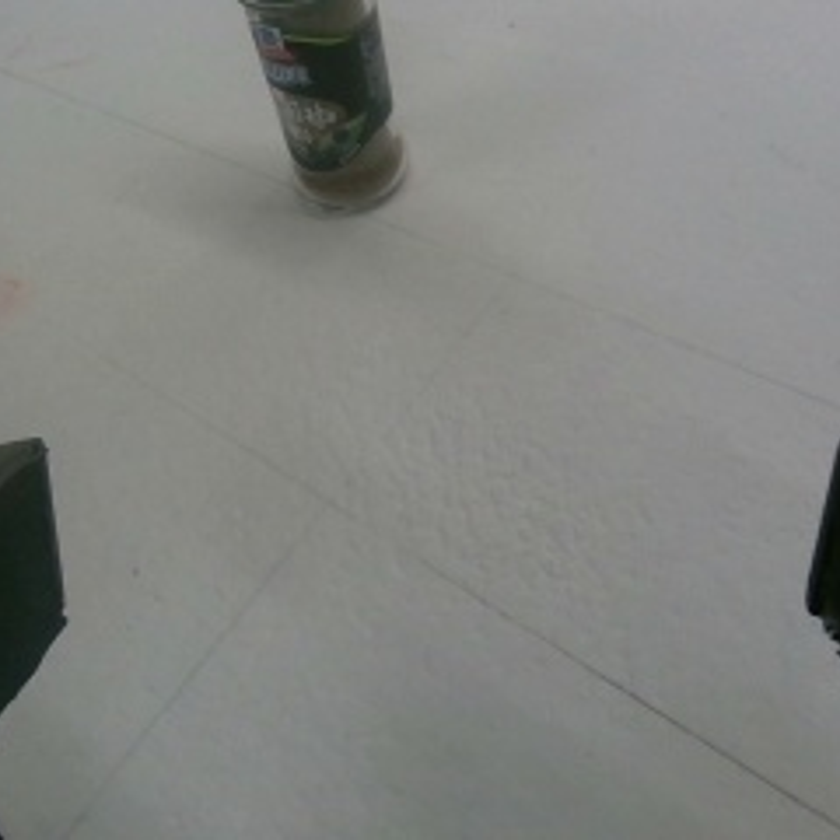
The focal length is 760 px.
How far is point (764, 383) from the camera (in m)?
0.201
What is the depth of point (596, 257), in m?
0.234
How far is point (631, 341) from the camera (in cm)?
21.5
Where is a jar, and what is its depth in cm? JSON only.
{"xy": [330, 96], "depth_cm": 22.4}
